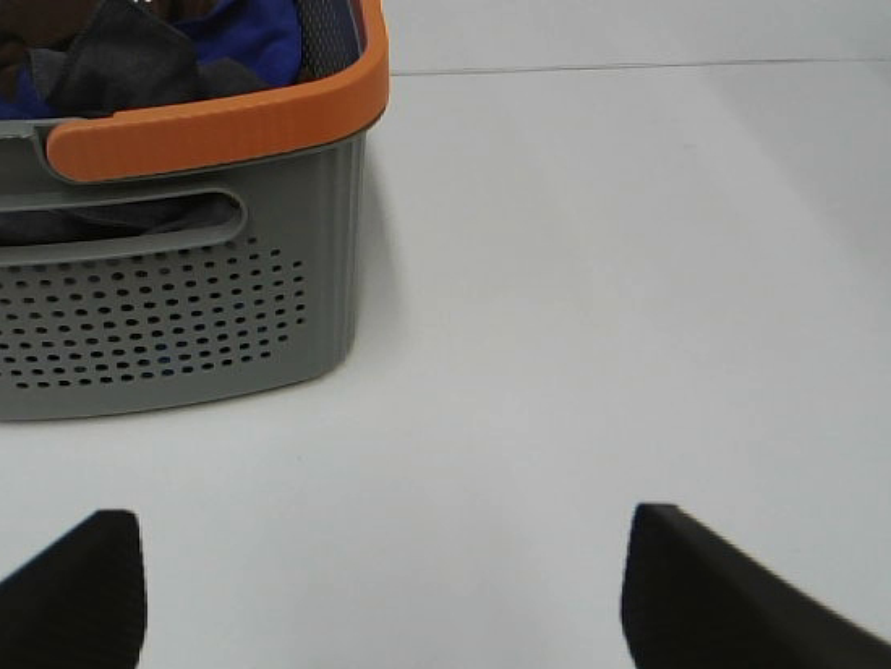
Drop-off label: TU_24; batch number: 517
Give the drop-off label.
TU_24
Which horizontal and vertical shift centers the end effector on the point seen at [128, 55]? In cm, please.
13.4 cm left; 6.8 cm up
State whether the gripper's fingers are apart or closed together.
Apart
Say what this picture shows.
A grey plastic basket with an orange handle, holding dark and blue fabric, sits on a white surface with two dark gripper fingers in the foreground.
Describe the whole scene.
A grey perforated basket with an orange handle stands at the left on a white surface, with blue, dark grey and brown fabric inside. The rest of the surface is bare. Two dark gripper fingers, which look out of focus, reach in from the bottom corners.
